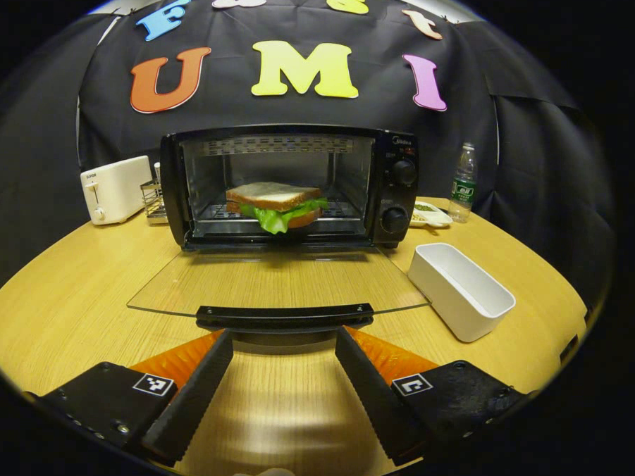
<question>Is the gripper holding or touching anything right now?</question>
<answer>No, it isn't holding anything.</answer>
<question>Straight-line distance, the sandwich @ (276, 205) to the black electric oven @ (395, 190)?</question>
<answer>~0.149 metres</answer>
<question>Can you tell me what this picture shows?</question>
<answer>A gripper faces an open black toaster oven with a sandwich inside, on a wooden table with a white toaster, a white container and a bottle, in front of a black backdrop with colorful letters.</answer>
